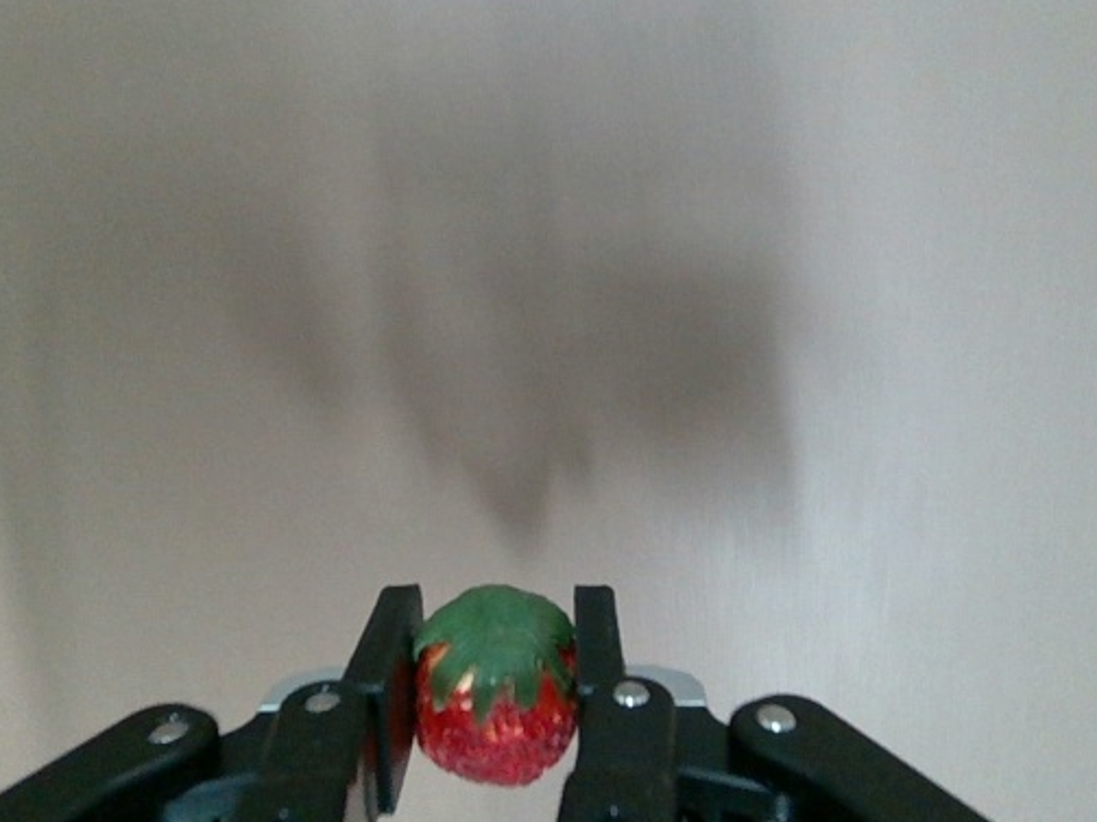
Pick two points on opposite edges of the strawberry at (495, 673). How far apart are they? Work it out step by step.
True size ≈ 3.1 cm
Opposite edges: (493, 585), (499, 783)
Size in pixels = √((499 − 493)² + (783 − 585)²) = 198 px
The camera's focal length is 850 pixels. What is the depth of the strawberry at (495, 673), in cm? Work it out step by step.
Distance from the camera = focal length × true size / size in pixels = 850 × 3.1 / 198 = 13.3 cm
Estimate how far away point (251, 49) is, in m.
0.219
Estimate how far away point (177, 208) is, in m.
0.225
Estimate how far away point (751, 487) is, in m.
0.204
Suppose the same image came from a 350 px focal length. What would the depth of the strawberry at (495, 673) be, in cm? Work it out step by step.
Distance from the camera = focal length × true size / size in pixels = 350 × 3.1 / 198 = 5.5 cm
